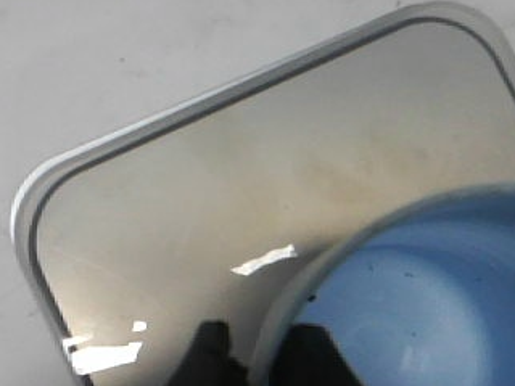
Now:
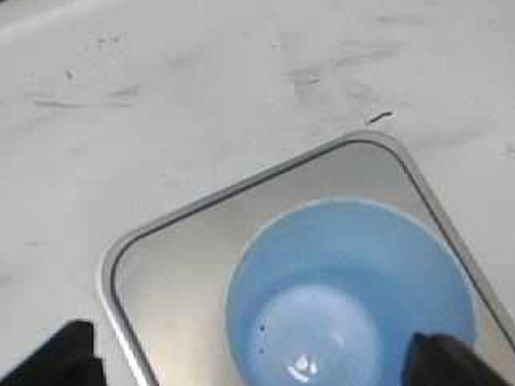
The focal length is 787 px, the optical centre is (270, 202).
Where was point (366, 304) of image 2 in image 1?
[440, 293]
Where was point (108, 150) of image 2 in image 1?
[40, 17]
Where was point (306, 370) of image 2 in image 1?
hidden
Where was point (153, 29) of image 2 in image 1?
out of view
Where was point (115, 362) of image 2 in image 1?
[49, 343]
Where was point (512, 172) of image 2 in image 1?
out of view
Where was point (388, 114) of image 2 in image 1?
out of view
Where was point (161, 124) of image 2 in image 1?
out of view
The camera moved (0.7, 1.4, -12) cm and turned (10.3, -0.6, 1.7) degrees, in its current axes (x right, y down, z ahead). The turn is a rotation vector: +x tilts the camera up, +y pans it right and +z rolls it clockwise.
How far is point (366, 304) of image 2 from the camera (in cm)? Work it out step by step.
Same point in image 1: (440, 293)
Lens distortion: small
Corrected for the turn = (440, 293) rotated by (-10.3, 0.6, -1.7) degrees = (460, 436)
Disparity in y = 436 - 304 = 132 px
Pixels from centre = 436 - 202 = 234 px
Depth = (focal length * move down - pixels from centre * move ahead) / disparity = (787 * 1.4 - 234 * (-12)) / 132 = (1101.8 - (-2808)) / 132 = 3909.8 / 132 = 29.6 cm
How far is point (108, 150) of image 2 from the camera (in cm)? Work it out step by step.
Same point in image 1: (40, 17)
Lens distortion: small
Corrected for the turn = (40, 17) rotated by (-10.3, 0.6, -1.7) degrees = (51, 169)
Disparity in x = 51 - 108 = -57 px
Pixels from centre = 51 - 270 = -219 px
Depth = (focal length * move right - pixels from centre * move ahead) / disparity = (787 * 0.7 - (-219) * (-12)) / (-57) = (550.9 - 2628) / (-57) = -2077.1 / (-57) = 36.4 cm
